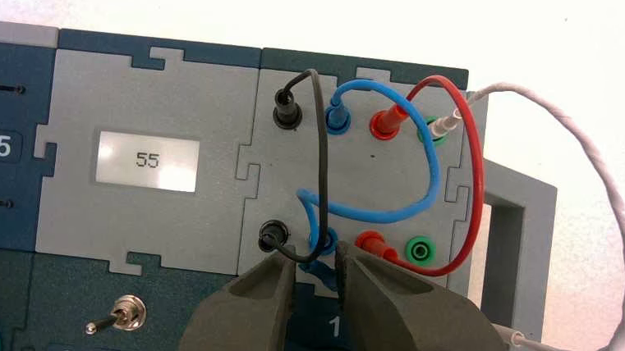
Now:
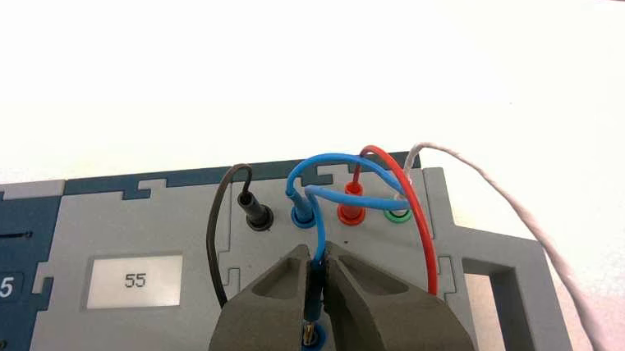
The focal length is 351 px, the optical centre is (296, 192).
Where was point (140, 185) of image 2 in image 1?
[153, 53]
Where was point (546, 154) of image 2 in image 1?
[578, 88]
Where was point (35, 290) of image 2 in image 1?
[37, 154]
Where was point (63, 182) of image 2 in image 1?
[56, 31]
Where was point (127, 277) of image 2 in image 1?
[138, 156]
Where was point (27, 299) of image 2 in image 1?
[29, 162]
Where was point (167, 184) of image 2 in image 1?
[185, 57]
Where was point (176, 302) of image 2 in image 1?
[192, 189]
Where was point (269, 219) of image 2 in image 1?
[298, 118]
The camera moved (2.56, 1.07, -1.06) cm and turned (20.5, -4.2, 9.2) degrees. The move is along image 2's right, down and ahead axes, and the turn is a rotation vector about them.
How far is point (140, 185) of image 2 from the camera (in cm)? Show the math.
In image 1: (153, 53)
Lens distortion: small
Without the rotation = (153, 53) rotated by (-20.5, 4.2, -9.2) degrees = (181, 207)
Parallax in x = 181 - 140 = 41 px
Pixels from centre = 181 - 296 = -115 px
Depth = (focal length * move right - pixels from centre * move ahead) / parallax = (351 * 2.56 - (-115) * (-1.06)) / 41 = (898.56 - 121.9) / 41 = 776.66 / 41 = 18.9 cm
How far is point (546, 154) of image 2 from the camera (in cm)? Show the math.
In image 1: (578, 88)
Lens distortion: small
Without the rotation = (578, 88) rotated by (-20.5, 4.2, -9.2) degrees = (592, 169)
Parallax in x = 592 - 546 = 46 px
Pixels from centre = 592 - 296 = 296 px
Depth = (focal length * move right - pixels from centre * move ahead) / parallax = (351 * 2.56 - 296 * (-1.06)) / 46 = (898.56 - (-313.76)) / 46 = 1212.32 / 46 = 26.4 cm
